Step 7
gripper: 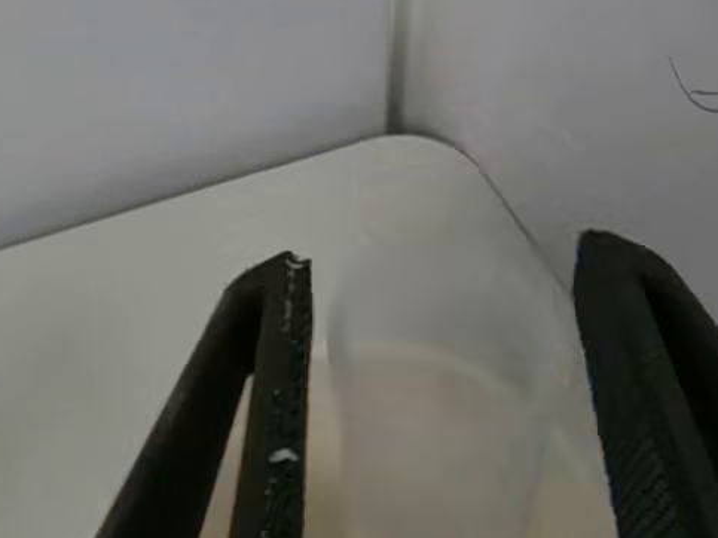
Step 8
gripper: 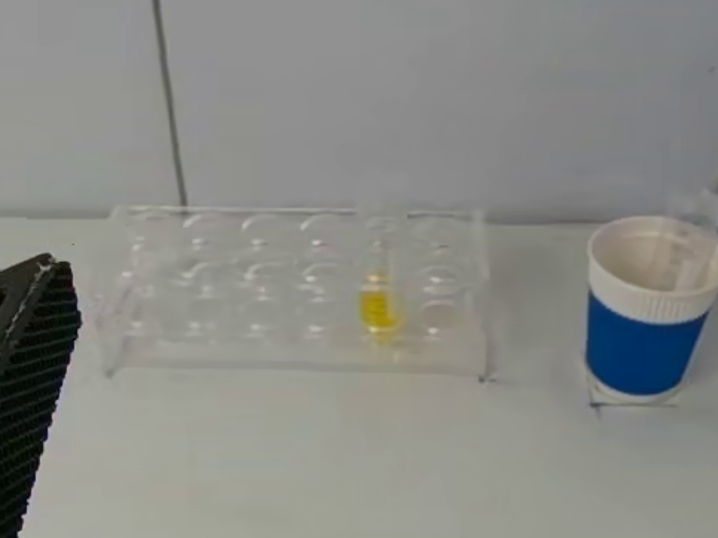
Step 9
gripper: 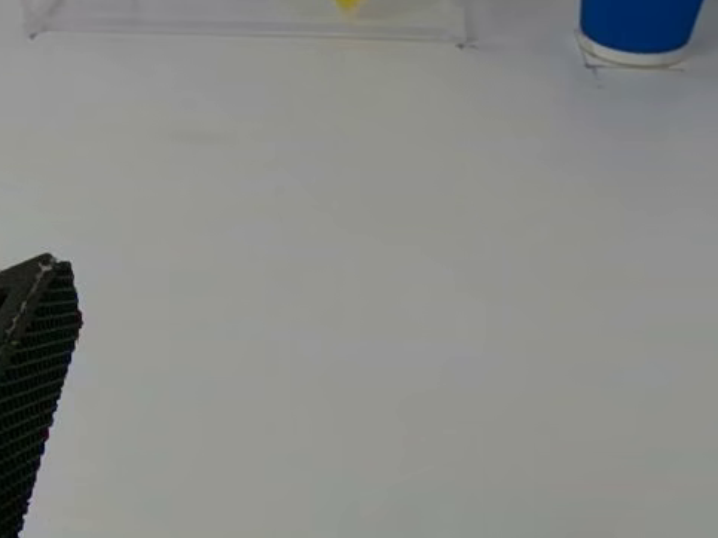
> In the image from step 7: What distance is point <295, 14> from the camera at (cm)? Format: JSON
{"value_cm": 31}
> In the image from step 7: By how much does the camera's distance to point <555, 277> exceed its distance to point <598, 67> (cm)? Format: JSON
{"value_cm": 6}
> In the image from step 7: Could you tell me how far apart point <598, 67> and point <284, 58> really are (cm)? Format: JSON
{"value_cm": 12}
